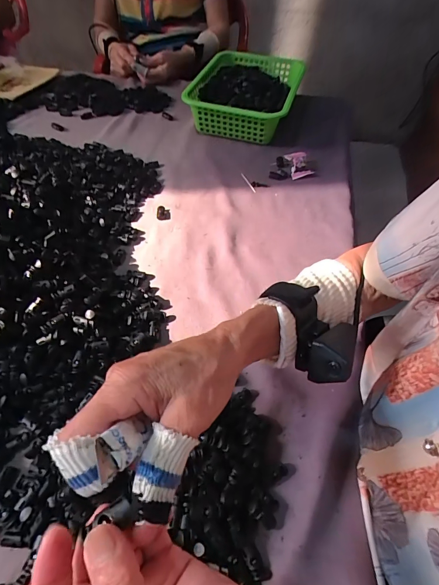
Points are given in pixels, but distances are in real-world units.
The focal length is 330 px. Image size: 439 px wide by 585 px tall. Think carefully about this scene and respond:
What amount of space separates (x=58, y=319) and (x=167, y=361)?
0.803 feet

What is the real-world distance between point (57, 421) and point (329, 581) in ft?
0.98

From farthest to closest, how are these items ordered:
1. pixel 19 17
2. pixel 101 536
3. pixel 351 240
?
pixel 19 17 > pixel 351 240 > pixel 101 536

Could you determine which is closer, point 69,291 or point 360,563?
point 360,563

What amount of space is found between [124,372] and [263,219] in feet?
1.45

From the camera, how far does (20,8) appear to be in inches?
45.71

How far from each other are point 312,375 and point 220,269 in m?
0.27

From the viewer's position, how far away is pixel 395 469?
27.5 cm

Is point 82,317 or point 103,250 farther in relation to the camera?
point 103,250

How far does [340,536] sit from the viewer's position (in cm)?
31.3

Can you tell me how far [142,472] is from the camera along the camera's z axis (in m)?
0.17

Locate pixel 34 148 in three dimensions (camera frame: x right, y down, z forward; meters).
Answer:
(-0.368, -0.286, 0.662)

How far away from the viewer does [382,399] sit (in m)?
0.28

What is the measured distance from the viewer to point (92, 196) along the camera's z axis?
55.0 cm

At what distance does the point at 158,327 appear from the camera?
43.1 centimetres

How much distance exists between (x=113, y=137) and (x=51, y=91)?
0.768 ft

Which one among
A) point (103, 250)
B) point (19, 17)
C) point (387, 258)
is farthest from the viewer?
point (19, 17)

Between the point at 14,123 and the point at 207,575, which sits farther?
the point at 14,123

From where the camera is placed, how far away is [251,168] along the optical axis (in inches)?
26.29

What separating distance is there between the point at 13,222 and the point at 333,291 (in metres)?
0.41

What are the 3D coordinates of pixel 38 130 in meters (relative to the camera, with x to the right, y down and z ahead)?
(-0.392, -0.350, 0.720)

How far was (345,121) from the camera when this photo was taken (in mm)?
932

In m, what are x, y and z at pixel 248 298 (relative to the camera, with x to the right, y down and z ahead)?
(0.041, 0.009, 0.475)
